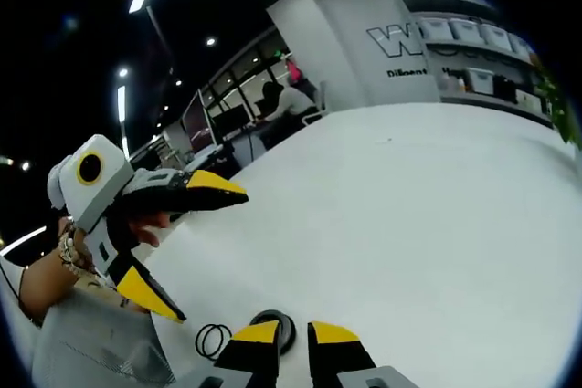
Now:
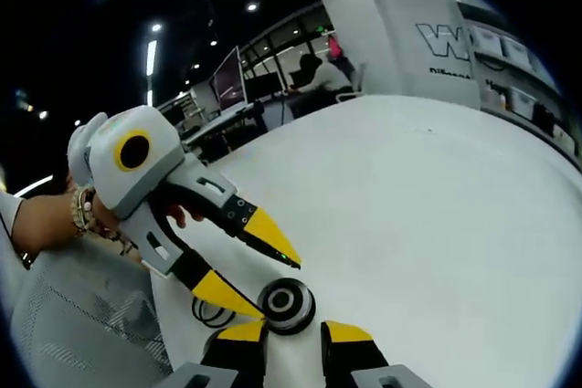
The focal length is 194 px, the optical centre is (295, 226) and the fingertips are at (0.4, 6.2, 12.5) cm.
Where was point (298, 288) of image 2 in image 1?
[279, 317]
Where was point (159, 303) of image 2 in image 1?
[165, 345]
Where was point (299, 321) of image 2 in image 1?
[282, 344]
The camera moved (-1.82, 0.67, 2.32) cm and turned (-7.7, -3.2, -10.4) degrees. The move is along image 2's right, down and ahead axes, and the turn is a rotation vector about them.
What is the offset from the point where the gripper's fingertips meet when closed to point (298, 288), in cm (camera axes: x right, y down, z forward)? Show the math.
Same point in image 1: (279, 317)
Lens distortion: too large to triangulate
Depth ≈ 13.4 cm
Right of the camera = (x - centre x) × depth / focal length = (298 - 295) × 13.4 / 194 = 0.2 cm
Down from the camera = (y - centre y) × depth / focal length = (288 - 226) × 13.4 / 194 = 4.3 cm
Offset = (right, down, depth) - fingertips = (0.2, 4.3, 13.4) - (0.4, 6.2, 12.5) = (-0.2, -1.9, 0.9) cm
Between the fingers? maybe
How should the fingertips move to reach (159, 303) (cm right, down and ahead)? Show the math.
Same point in image 1: (165, 345)
Lens distortion: too large to triangulate
Depth ≈ 18.3 cm
Right of the camera ≈ -16.8 cm
Down from the camera ≈ 9.5 cm
Offset = (right, down, depth) - fingertips = (-16.8, 9.5, 18.3) - (0.4, 6.2, 12.5) = (-17.2, 3.3, 5.8) cm
Between the fingers? no
